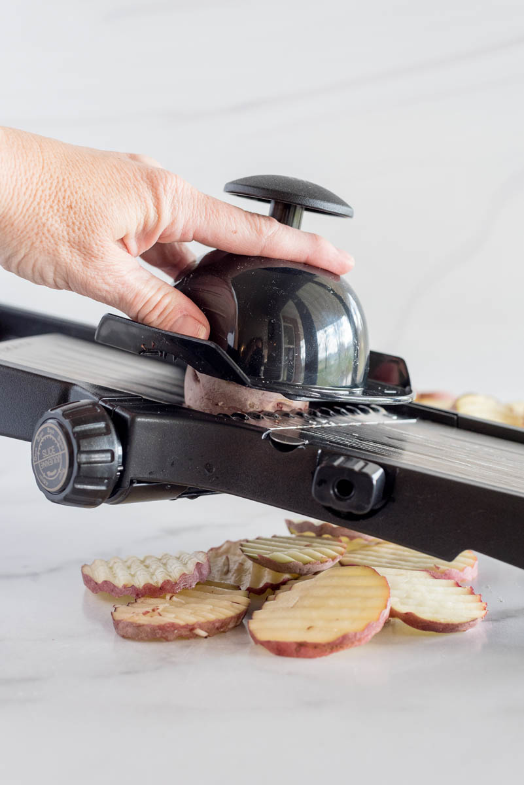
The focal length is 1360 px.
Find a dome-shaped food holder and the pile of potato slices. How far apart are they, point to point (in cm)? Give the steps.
Dome-shaped food holder: pixel (275, 316), depth ~ 58.7 cm
Pile of potato slices: pixel (292, 589), depth ~ 59.1 cm
Gap across the image ~ 11.9 cm
Depth gap = 59.1 - 58.7 = 0.4 cm
Total distance = sqrt(gap across the image**2 + depth gap**2) = sqrt(11.9**2 + 0.4**2) = 11.9 cm
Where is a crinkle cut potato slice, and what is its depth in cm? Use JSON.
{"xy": [323, 613], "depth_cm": 55.6}
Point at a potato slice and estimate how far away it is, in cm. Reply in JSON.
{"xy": [413, 560], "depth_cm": 64.6}
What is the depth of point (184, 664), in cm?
54.6
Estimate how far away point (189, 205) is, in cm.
61.0
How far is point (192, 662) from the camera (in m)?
0.548
